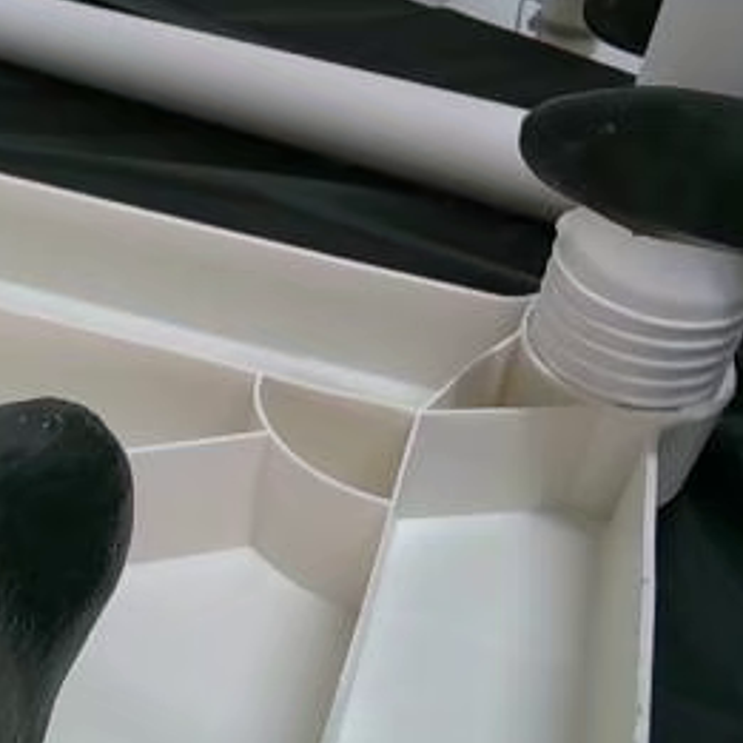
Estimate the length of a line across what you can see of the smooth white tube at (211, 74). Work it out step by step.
Real span ≈ 2.8 cm
Edges: (199, 115), (222, 39)
Span in the image = √((222 − 199)² + (115 − 39)²) = 79 px
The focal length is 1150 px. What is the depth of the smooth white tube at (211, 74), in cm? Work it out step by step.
Distance = focal length × real span / span in the image = 1150 × 2.8 / 79 = 40.8 cm
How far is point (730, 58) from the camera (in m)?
0.23
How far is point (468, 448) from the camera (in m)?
0.25
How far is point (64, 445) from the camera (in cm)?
8.5
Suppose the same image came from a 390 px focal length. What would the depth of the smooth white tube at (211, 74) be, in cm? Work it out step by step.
Distance = focal length × real span / span in the image = 390 × 2.8 / 79 = 13.8 cm
